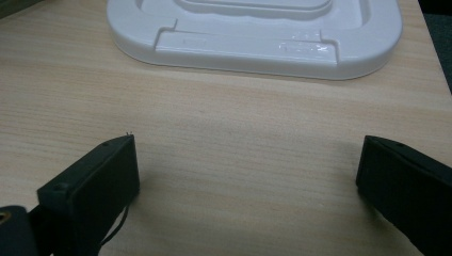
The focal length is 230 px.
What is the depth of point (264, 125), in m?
0.11
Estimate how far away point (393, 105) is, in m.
0.12
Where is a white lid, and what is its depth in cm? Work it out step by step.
Position in the image: (256, 32)
Endpoints: (115, 40), (398, 40)
Span in pixels = 398 − 115 = 283 px
Actual span ≈ 15.1 cm
Distance = focal length × actual span / span in pixels = 230 × 15.1 / 283 = 12.3 cm
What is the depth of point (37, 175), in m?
0.10
